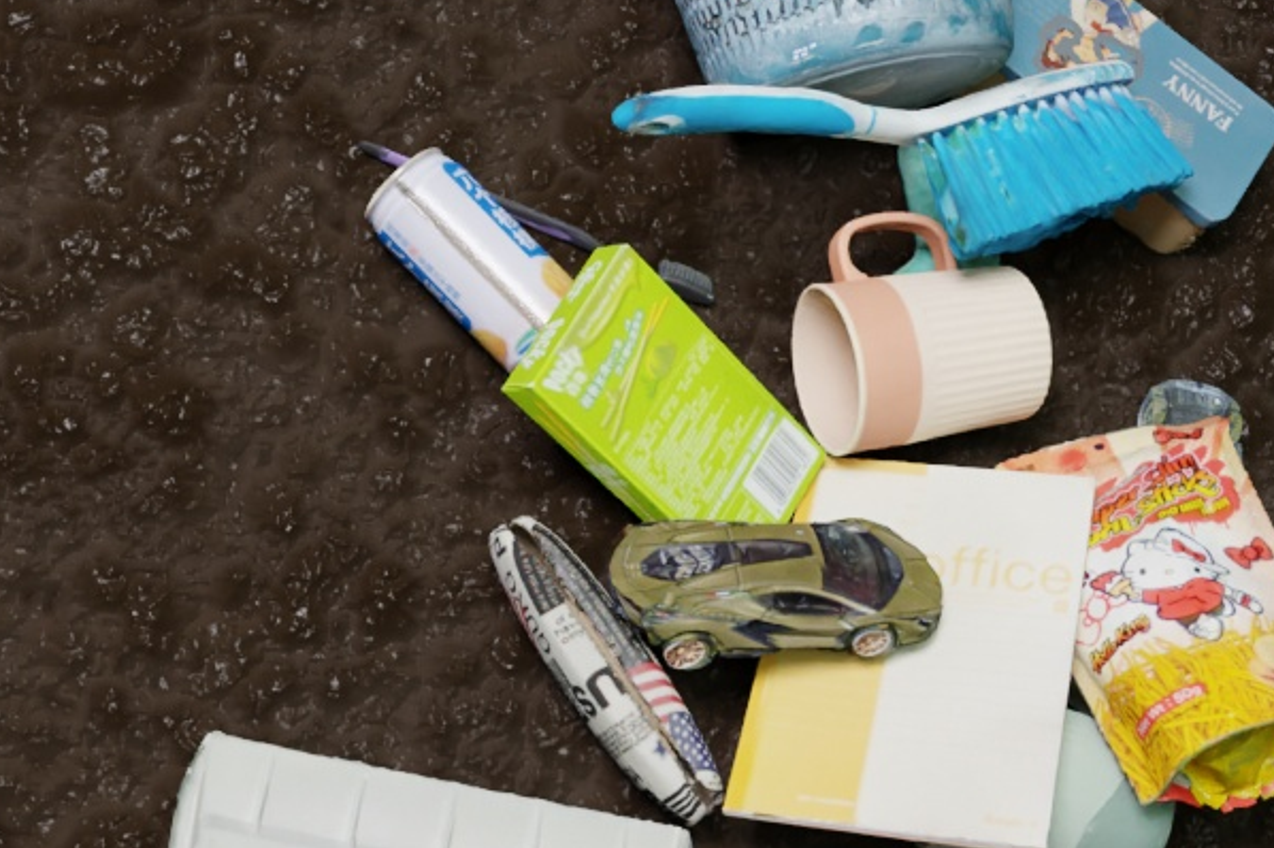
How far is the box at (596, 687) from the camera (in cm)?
89.1
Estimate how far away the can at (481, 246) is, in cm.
93.0
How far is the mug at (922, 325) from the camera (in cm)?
96.9
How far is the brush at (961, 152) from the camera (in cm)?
91.4
